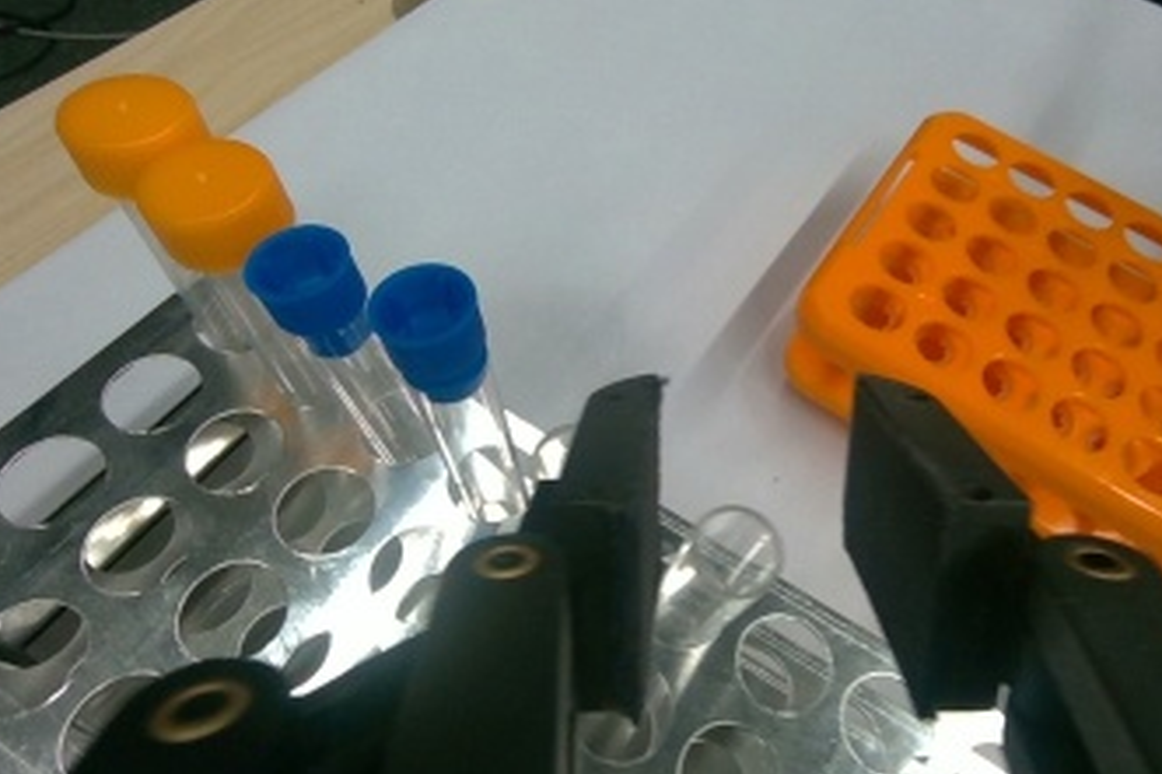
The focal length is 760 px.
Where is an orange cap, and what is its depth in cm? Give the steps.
Location: (127, 117)
Endpoints: (74, 162), (185, 88)
Size in the image = √((185 − 74)² + (162 − 88)²) = 133 px
Real size ≈ 2.1 cm
Distance from the camera = focal length × real size ÷ size in the image = 760 × 2.1 ÷ 133 = 12.0 cm
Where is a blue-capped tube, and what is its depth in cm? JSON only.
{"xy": [425, 299], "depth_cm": 11.6}
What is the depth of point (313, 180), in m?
0.285
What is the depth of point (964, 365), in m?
0.224
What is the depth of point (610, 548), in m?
0.077
